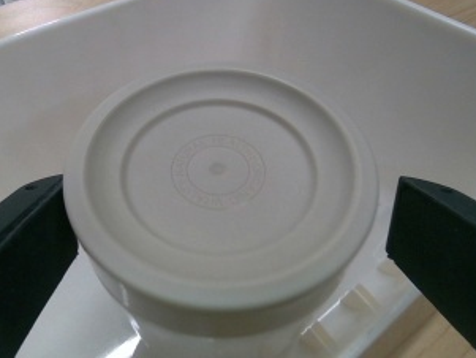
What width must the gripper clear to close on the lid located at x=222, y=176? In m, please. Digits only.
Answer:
0.070
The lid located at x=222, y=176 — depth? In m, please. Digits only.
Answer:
0.088
